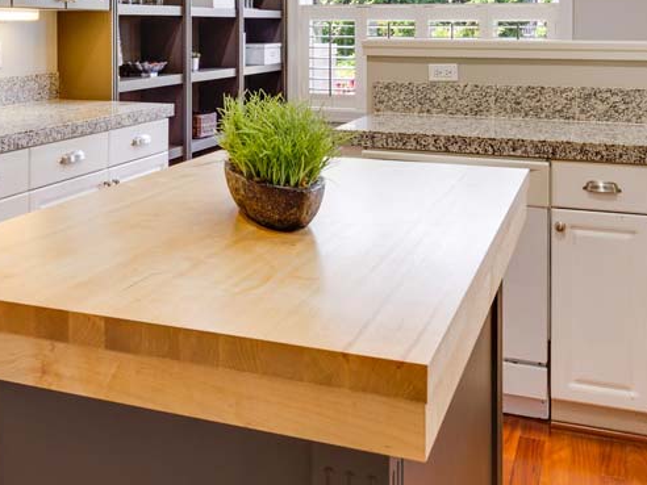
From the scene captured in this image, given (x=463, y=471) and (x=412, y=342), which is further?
(x=463, y=471)

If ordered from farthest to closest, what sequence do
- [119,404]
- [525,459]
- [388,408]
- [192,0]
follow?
[192,0]
[525,459]
[119,404]
[388,408]

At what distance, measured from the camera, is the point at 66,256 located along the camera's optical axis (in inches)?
46.5

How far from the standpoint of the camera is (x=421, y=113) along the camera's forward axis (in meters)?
3.54

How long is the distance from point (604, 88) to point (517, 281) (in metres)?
0.80

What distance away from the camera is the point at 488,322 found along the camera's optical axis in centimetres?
176

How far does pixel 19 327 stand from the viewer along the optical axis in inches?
38.3

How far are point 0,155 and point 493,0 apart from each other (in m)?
4.08

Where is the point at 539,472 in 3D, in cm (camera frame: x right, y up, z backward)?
(61, -65, -277)

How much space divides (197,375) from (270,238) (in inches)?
17.0

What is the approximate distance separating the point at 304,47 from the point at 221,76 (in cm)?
123

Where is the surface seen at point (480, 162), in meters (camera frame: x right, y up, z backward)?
(0.48, 0.25, -2.95)

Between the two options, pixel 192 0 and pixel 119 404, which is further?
pixel 192 0

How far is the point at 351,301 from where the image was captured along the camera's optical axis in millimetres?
1032

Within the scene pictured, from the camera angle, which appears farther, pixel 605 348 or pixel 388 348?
pixel 605 348

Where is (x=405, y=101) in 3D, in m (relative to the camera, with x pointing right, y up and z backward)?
(0.31, 0.53, -3.57)

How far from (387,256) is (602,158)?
1.77m

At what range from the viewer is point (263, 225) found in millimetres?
1389

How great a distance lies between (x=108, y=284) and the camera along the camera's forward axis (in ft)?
3.47

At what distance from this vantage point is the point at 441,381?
35.9 inches

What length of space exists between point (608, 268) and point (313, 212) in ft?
5.66

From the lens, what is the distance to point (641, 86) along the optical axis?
3.23 m

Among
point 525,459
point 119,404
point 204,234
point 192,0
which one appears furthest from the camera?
point 192,0
